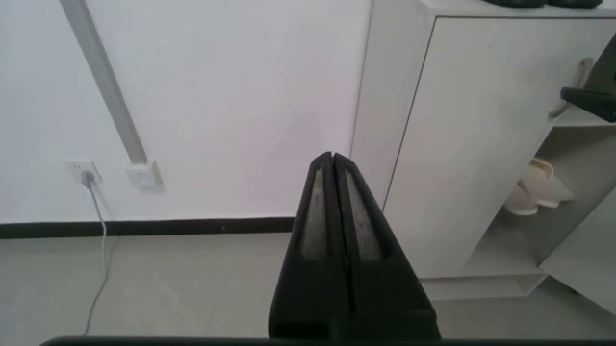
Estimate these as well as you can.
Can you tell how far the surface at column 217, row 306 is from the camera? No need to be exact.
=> The depth is 95 cm.
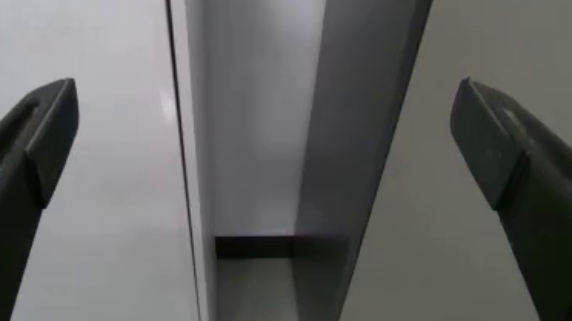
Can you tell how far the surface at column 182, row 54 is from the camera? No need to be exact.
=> The depth is 44 cm.
